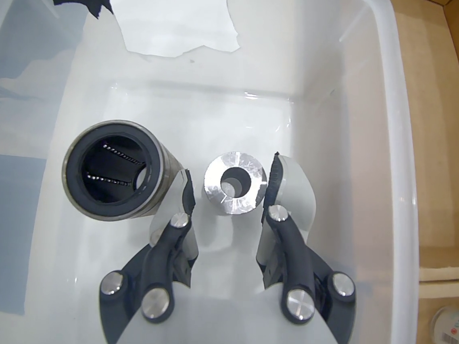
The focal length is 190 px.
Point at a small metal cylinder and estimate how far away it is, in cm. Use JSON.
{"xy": [113, 183], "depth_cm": 11.7}
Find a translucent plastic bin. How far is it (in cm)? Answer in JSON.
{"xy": [313, 87], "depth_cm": 15.2}
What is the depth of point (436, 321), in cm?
15.5
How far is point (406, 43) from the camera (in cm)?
20.4
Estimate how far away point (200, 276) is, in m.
0.154
